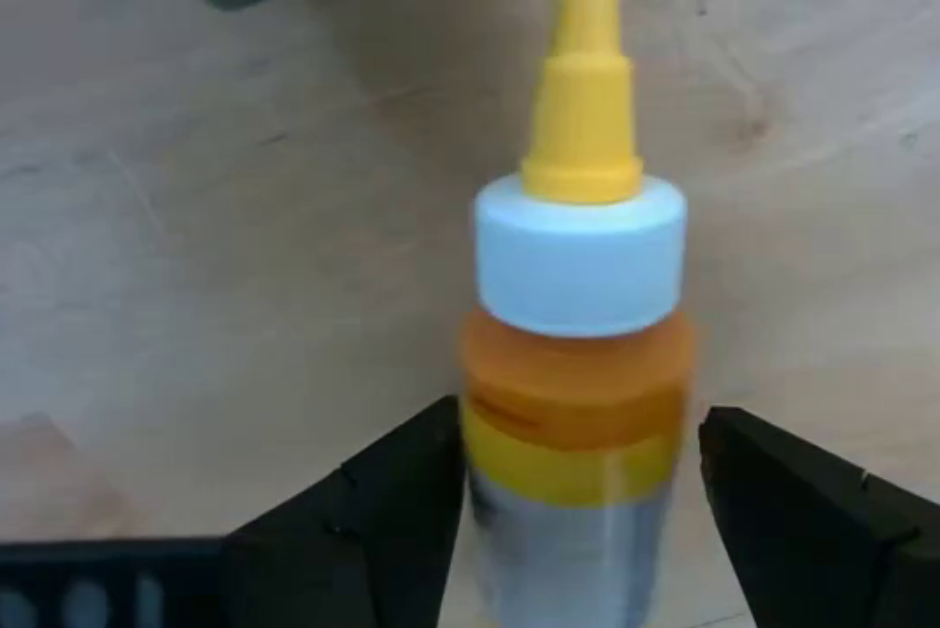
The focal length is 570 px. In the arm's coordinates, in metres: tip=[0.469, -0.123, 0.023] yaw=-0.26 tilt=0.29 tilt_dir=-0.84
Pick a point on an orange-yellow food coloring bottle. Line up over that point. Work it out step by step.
Orange-yellow food coloring bottle: at (573, 370)
Going straight down, the gripper lands at: (587, 423)
Gap right in the image ~ -0.010 m
Gap up in the image ~ 0.026 m
Image right, in the arm's axes = (cos(yaw), sin(yaw)) = (cos(-0.26), sin(-0.26)) = (0.966, -0.257)
Image up, in the arm's axes = (-sin(yaw), cos(yaw)) = (0.257, 0.966)
Move = gap right * image right + gap up * image up = -0.010 * (0.966, -0.257) + 0.026 * (0.257, 0.966) = (-0.003, 0.028) m
Target = tip + move = (0.469, -0.123) + (-0.003, 0.028) = (0.466, -0.095) m
Length of the move = sqrt((-0.003)**2 + 0.028**2) = 0.028 m
Lined up to begin with (within 0.02 m)? 0.028 >= 0.02, so no
